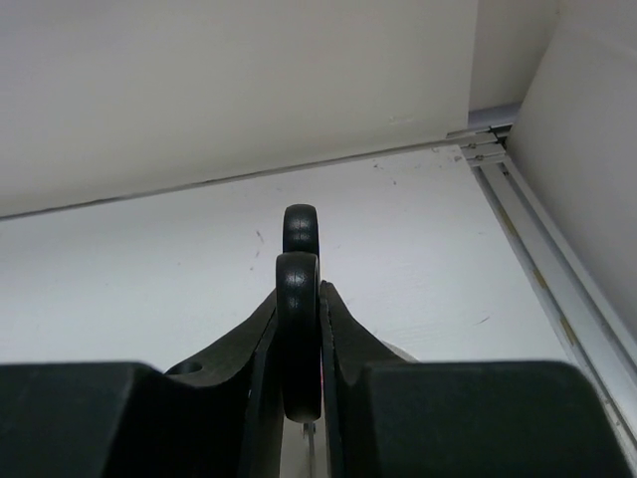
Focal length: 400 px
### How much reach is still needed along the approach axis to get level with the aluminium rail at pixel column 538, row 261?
5.8 inches

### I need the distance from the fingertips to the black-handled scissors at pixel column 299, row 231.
1.7 inches

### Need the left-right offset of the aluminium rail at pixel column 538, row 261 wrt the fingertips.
right 8.6 inches

